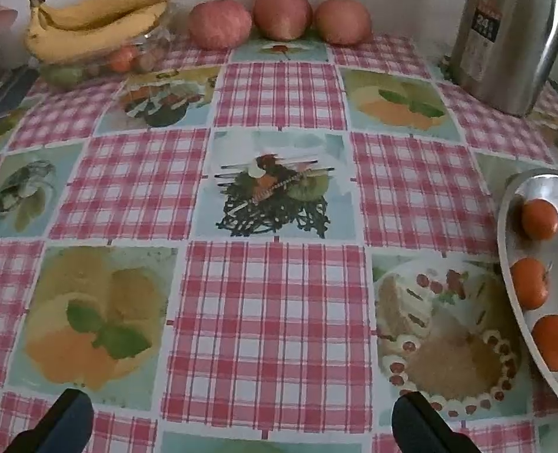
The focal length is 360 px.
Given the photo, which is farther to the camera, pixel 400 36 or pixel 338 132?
pixel 400 36

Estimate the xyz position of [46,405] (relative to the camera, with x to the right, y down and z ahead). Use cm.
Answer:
(-14.6, 10.9, 17.2)

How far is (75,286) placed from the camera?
0.733 feet

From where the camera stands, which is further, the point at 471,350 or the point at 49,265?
the point at 49,265

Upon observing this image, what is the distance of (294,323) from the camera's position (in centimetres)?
21.2

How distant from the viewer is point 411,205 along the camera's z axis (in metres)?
0.27

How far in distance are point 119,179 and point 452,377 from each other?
0.957 ft

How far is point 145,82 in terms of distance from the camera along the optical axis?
14.72 inches

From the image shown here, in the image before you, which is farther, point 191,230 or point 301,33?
point 301,33

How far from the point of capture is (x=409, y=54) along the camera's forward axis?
0.42 metres

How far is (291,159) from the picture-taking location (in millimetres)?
295

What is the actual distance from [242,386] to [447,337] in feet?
0.44

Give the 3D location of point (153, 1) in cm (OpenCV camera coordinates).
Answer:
(-14.4, -29.0, 37.0)

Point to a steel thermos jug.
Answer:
(522,7)

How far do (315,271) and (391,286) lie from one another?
0.169 ft

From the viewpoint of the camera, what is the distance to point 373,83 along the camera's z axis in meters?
0.36

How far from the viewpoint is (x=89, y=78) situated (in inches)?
15.46

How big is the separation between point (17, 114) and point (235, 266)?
0.38 meters
